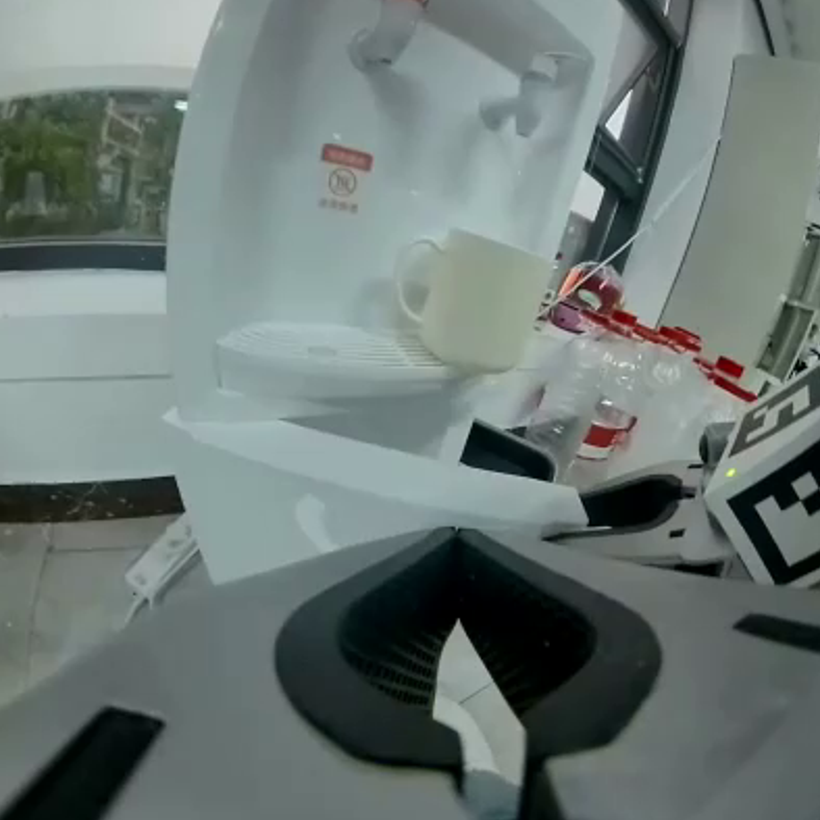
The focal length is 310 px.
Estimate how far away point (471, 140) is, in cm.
21.2
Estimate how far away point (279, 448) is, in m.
0.188
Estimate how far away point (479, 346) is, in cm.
21.7
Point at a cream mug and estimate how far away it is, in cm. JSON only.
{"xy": [488, 286], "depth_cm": 19.8}
